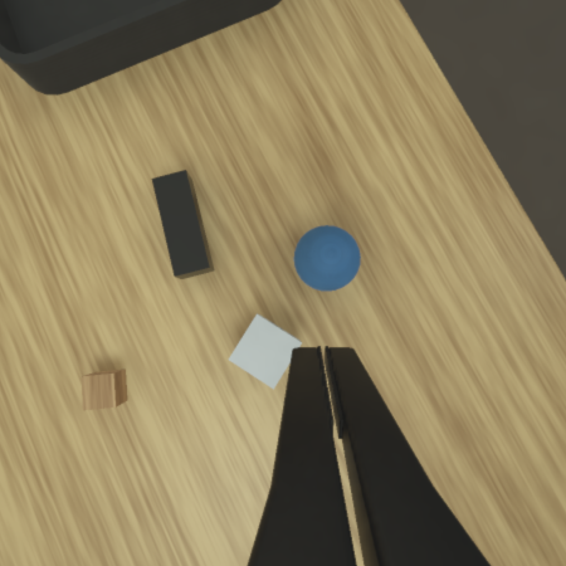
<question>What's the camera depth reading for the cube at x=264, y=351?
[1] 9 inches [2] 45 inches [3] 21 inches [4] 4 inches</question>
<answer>1</answer>
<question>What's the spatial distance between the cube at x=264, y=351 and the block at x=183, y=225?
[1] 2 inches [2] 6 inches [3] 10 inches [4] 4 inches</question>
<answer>4</answer>
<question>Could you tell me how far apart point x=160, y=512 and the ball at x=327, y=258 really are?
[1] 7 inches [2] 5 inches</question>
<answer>1</answer>
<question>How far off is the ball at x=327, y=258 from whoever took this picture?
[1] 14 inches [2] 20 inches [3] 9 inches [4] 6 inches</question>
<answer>3</answer>
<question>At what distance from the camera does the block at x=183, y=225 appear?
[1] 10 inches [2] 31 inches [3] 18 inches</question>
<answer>1</answer>
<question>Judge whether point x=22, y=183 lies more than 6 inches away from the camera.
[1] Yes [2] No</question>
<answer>1</answer>
